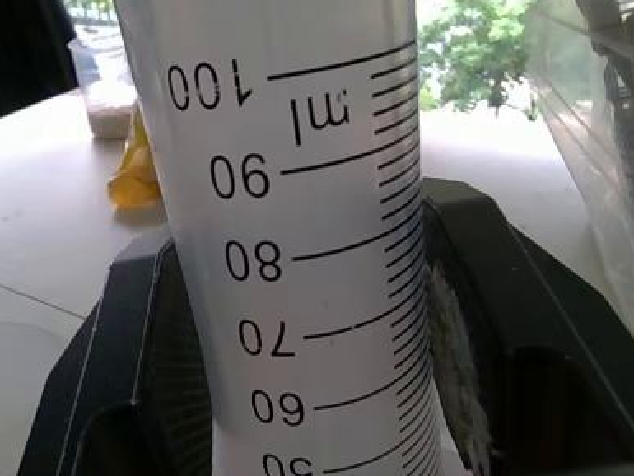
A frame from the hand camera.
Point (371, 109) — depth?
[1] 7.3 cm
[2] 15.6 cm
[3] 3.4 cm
1
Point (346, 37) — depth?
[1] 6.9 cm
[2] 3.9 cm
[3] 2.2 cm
1
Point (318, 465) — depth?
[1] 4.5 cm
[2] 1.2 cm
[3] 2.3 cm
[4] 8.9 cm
4
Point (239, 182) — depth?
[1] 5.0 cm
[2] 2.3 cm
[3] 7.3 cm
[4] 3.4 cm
3
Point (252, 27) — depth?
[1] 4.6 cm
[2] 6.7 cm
2
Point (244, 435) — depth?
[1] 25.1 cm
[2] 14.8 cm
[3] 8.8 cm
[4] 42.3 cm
3
